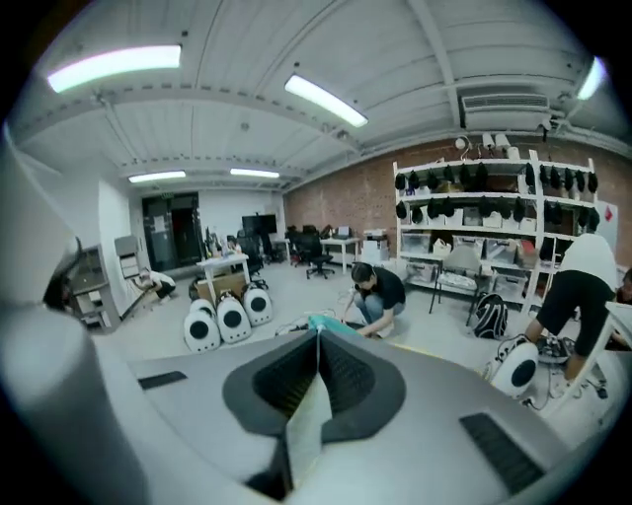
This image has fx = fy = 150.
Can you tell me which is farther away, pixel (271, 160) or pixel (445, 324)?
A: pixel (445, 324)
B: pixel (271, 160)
B
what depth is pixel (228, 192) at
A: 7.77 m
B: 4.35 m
B
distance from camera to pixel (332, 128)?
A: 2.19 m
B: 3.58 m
A
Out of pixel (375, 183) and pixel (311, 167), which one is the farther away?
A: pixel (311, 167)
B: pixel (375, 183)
A
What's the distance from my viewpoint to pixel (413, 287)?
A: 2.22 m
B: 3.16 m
A
